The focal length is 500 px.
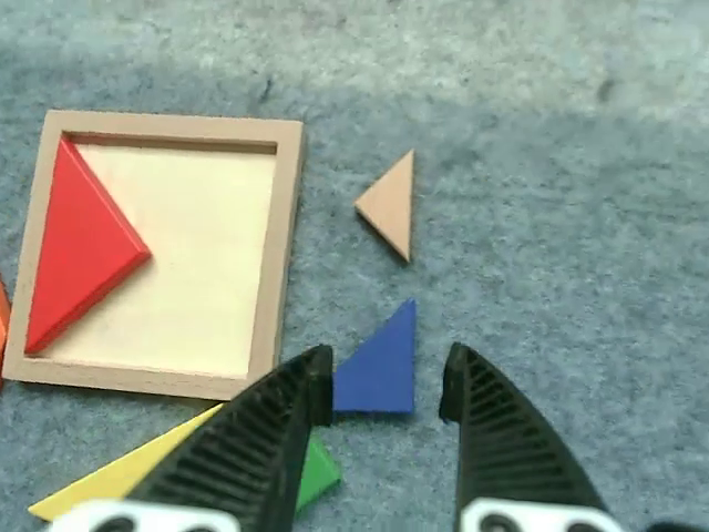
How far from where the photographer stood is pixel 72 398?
0.219 meters

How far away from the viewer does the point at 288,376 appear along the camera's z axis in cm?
11.1

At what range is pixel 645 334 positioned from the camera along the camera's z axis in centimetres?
19.9

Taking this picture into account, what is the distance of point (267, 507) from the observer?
8.0 cm

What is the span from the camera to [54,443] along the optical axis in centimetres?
21.8

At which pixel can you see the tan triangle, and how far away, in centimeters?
(390, 208), 20.6 centimeters

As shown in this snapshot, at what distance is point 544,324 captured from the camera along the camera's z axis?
0.203 meters

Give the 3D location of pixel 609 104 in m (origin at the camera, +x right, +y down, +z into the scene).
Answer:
(0.102, -0.068, 0.210)

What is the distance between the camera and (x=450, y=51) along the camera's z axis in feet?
0.721

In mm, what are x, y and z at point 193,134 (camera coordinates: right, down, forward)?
(-75, -57, 219)

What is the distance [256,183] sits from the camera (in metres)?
0.219

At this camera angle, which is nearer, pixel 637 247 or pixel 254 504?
pixel 254 504

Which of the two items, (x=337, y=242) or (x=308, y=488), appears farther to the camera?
(x=337, y=242)

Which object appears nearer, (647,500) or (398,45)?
(647,500)

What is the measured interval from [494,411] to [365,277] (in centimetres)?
11.6

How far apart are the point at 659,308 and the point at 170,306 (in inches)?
7.96

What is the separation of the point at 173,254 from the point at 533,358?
15.9 centimetres

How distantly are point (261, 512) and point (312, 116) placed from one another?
0.179 meters

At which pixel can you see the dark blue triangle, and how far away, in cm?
(383,371), 19.8 cm
